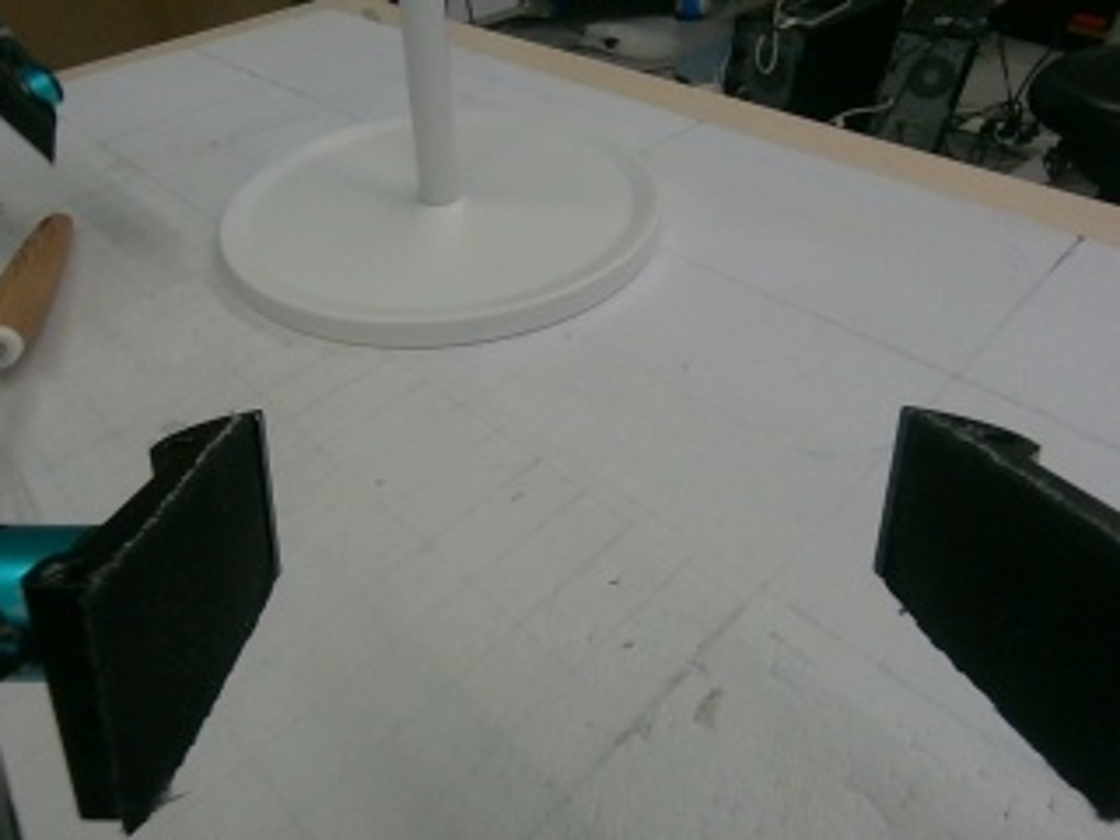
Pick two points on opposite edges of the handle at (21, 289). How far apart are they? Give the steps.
True span: about 2.2 cm
Edges: (2, 278), (51, 306)
Span in pixels = sqrt((51 - 2)^2 + (306 - 278)^2) = 56 px
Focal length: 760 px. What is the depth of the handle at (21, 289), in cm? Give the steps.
Depth = focal length * true span / span in pixels = 760 * 2.2 / 56 = 29.9 cm
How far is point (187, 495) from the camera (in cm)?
7.6
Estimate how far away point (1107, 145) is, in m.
0.95
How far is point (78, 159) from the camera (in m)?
0.45
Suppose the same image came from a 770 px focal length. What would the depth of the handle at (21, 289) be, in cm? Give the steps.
Depth = focal length * true span / span in pixels = 770 * 2.2 / 56 = 30.3 cm
